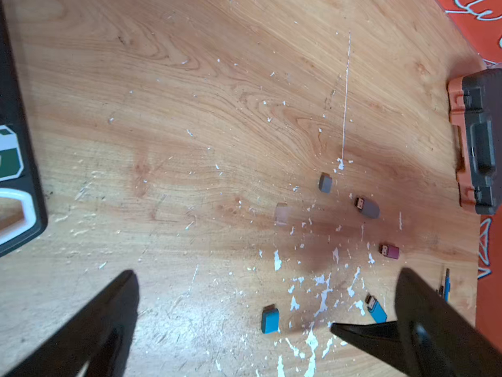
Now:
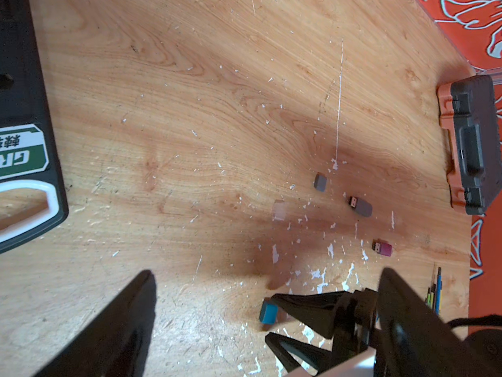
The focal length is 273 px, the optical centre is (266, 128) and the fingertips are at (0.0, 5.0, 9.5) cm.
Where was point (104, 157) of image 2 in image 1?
[89, 160]
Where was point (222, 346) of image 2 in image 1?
[220, 359]
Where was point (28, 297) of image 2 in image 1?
[3, 316]
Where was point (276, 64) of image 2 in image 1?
[279, 57]
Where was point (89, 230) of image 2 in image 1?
[72, 241]
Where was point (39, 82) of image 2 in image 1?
[11, 78]
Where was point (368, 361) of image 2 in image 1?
out of view
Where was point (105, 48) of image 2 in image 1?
[89, 39]
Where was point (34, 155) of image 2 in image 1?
[6, 160]
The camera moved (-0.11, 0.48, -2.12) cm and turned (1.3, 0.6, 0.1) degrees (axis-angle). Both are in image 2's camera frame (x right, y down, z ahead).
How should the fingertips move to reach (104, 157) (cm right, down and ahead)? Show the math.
Same point in image 1: (89, 160)
Lens distortion: small
With the camera's turn undone = (89, 160) rotated by (-1.3, -0.6, -0.1) degrees = (84, 167)
Parallax in x = 84 - 104 = -20 px
Pixels from centre = 84 - 266 = -182 px
Depth = (focal length · move right - pixels from centre · move ahead) / parallax = (273 · (-0.11) - (-182) · (-2.12)) / (-20) = (-30.03 - 385.84) / (-20) = -415.87 / (-20) = 20.8 cm
Right of the camera = (x - centre x) · depth / focal length = (104 - 266) · 20.8 / 273 = -12.3 cm
Down from the camera = (y - centre y) · depth / focal length = (157 - 128) · 20.8 / 273 = 2.2 cm
From the fingertips = (right, down, depth) - fingertips = (-12.3, 2.2, 20.8) - (0.0, 5.0, 9.5) = (-12.3, -2.8, 11.3) cm
Would the fingertips close on that exact spot? no
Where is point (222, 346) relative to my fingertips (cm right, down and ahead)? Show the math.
Same point in image 1: (220, 359)
Lens distortion: small
With the camera's turn undone = (220, 359) rotated by (-1.3, -0.6, -0.1) degrees = (217, 370)
Parallax in y = 370 - 346 = 24 px
Pixels from centre = 370 - 128 = 242 px
Depth = (focal length · move down - pixels from centre · move ahead) / parallax = (273 · 0.48 - 242 · (-2.12)) / 24 = (131.04 - (-513.04)) / 24 = 644.08 / 24 = 26.8 cm
Right of the camera ≈ -4.4 cm
Down from the camera ≈ 20.1 cm
From the fingertips = (right, down, depth) - fingertips = (-4.4, 20.1, 26.8) - (0.0, 5.0, 9.5) = (-4.4, 15.1, 17.3) cm
Would the fingertips close on that exact spot? no
